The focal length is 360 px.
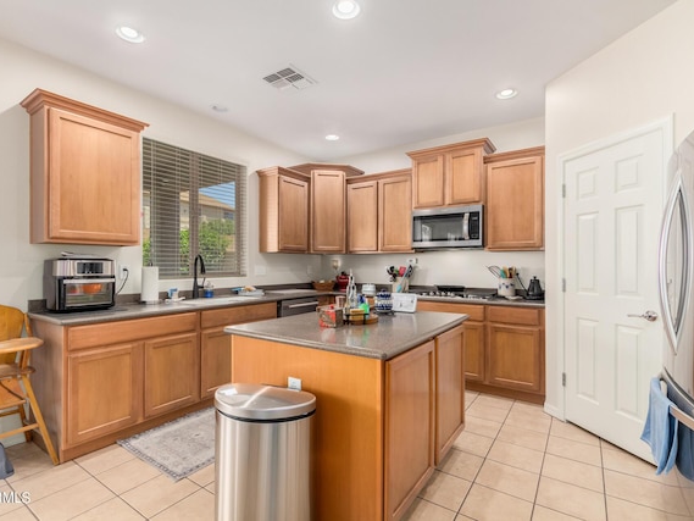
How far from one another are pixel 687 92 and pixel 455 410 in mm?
2471

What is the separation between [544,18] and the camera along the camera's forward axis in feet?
8.06

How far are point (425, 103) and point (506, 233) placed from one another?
1.61 meters

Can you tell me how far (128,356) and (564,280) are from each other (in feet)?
11.7

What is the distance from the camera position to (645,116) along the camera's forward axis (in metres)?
2.49

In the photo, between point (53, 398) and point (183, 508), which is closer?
point (183, 508)

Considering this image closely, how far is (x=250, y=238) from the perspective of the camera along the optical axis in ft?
14.8

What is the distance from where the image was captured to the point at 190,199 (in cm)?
386

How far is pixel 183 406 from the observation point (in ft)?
9.86

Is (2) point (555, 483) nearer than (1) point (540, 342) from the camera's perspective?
Yes

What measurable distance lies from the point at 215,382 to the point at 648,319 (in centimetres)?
339

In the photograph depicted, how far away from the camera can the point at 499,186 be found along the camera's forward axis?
12.8 ft

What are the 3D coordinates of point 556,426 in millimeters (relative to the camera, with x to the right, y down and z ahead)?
(1723, 1367, 3005)

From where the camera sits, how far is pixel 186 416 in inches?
121

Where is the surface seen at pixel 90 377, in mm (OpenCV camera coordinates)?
(-1765, 806, 2400)

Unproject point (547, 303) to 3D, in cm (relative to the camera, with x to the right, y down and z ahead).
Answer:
(182, 39, 333)

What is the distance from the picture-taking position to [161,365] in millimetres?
2820

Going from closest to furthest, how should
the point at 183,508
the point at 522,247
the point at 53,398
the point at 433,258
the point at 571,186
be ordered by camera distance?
the point at 183,508 → the point at 53,398 → the point at 571,186 → the point at 522,247 → the point at 433,258

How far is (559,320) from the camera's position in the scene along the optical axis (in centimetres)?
316

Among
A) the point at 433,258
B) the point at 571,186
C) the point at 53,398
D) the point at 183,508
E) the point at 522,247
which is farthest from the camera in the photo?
the point at 433,258

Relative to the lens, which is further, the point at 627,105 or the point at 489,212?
the point at 489,212

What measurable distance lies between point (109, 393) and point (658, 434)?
3.17 meters

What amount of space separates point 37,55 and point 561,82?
430 cm
